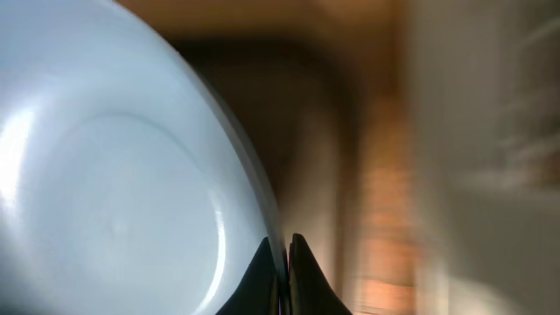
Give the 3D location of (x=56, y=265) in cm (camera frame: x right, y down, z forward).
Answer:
(-11.8, 5.9, 15.1)

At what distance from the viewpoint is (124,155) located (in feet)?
0.46

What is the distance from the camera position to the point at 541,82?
0.14 meters

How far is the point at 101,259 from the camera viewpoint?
14.7cm

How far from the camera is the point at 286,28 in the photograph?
0.509ft

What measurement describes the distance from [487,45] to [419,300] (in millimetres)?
137

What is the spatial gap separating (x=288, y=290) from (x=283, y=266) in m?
0.01

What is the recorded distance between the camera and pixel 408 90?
0.483 feet

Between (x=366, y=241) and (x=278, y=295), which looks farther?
(x=366, y=241)

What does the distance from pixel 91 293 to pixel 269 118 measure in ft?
0.44

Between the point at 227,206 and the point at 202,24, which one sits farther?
the point at 202,24

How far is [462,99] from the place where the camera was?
0.468 ft

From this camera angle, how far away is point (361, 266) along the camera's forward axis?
0.16 meters

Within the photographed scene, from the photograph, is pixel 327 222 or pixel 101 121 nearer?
pixel 101 121

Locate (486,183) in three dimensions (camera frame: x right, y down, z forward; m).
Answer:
(0.105, 0.014, 0.142)

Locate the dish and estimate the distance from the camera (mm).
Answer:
(122, 175), 141 mm

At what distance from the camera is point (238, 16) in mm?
158

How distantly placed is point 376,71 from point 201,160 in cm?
10.1
